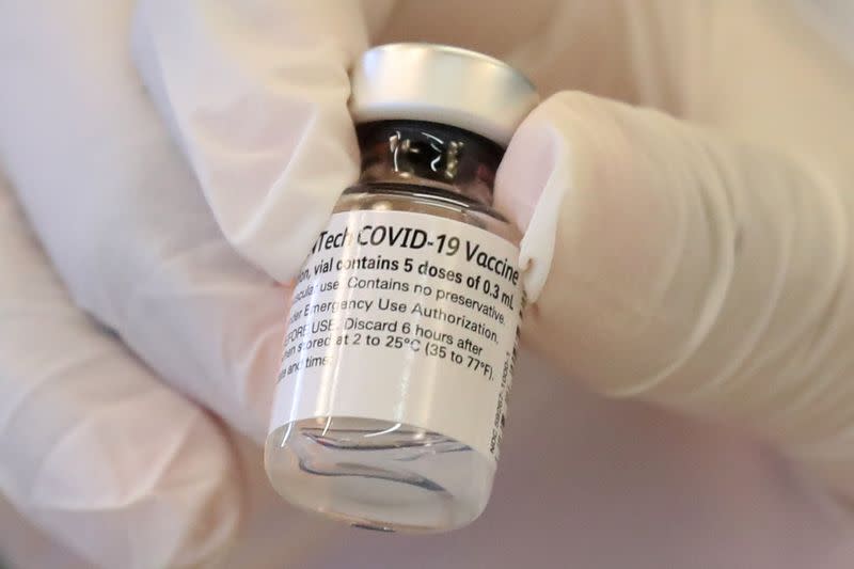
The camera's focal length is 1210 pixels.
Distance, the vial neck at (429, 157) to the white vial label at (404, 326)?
1.4cm.
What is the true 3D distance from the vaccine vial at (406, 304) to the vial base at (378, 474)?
1.2cm.
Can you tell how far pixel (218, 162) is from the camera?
9.6cm.
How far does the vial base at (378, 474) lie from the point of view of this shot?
8.4cm.
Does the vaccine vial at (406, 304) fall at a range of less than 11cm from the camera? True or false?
True.
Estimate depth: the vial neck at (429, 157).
8.8cm.
